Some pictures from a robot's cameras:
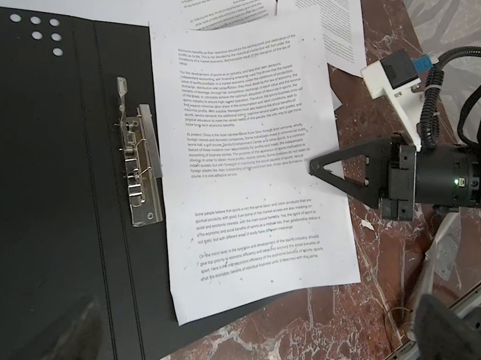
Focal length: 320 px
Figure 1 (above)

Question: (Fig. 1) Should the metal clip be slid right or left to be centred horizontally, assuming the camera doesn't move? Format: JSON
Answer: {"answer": "right"}

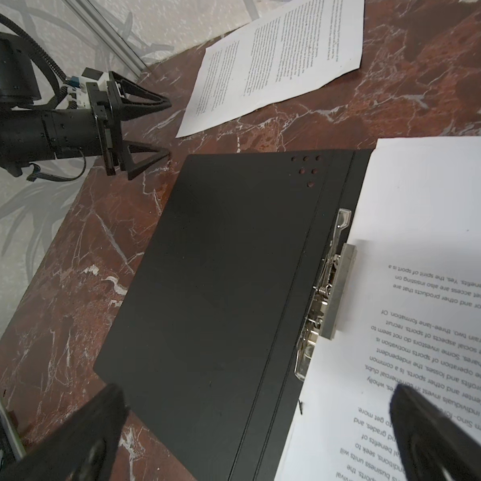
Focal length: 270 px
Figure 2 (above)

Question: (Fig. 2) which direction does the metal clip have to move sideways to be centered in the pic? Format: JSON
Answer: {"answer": "left"}

